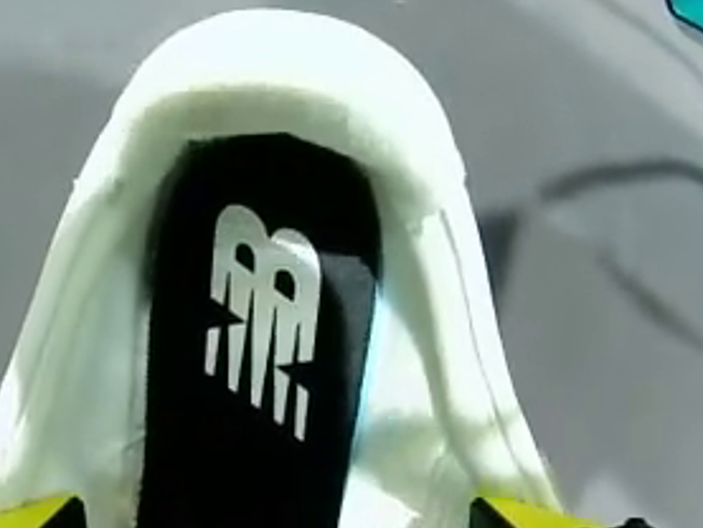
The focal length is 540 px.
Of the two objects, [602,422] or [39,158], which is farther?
[602,422]

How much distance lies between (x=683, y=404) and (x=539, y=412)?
99 mm

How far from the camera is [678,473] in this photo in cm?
23.0

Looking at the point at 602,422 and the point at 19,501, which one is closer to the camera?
the point at 19,501

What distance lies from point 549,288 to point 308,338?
0.117 m

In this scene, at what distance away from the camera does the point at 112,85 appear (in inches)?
6.65

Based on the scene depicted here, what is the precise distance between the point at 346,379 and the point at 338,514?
39mm

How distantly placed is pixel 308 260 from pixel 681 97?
23.9cm

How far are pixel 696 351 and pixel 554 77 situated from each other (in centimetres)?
15.3

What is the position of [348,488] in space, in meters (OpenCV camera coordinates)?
(0.000, 0.061, 0.139)

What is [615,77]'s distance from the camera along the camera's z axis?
0.230 m

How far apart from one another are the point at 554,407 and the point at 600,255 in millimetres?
68

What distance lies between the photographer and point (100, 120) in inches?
6.58

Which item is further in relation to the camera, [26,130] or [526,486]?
[26,130]

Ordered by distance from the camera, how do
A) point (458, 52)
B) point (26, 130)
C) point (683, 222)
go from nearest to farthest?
1. point (26, 130)
2. point (458, 52)
3. point (683, 222)

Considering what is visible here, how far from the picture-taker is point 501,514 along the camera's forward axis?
92mm

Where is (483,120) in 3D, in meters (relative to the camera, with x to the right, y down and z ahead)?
(0.053, -0.057, 0.206)

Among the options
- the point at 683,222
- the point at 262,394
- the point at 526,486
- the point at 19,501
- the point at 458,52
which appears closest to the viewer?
the point at 19,501

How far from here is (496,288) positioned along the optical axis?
0.203m

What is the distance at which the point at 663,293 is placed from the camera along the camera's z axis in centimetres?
22.9

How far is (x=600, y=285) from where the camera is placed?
0.714 ft

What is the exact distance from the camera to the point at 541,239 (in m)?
0.210

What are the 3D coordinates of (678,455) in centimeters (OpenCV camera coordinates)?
(17.4, 9.3, 23.0)
